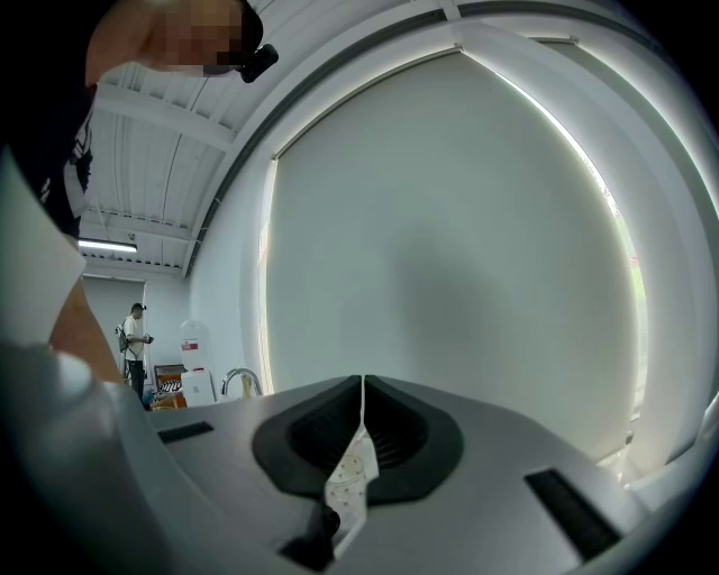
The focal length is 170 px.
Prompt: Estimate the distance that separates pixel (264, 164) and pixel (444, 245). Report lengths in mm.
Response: Roughly 1483 millimeters

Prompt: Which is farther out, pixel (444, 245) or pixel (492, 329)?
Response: Pixel (444, 245)

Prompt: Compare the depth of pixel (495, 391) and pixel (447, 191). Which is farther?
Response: Pixel (447, 191)

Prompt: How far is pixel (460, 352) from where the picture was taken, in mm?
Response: Roughly 422 millimeters

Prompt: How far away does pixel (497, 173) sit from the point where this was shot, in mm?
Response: Roughly 395 millimeters

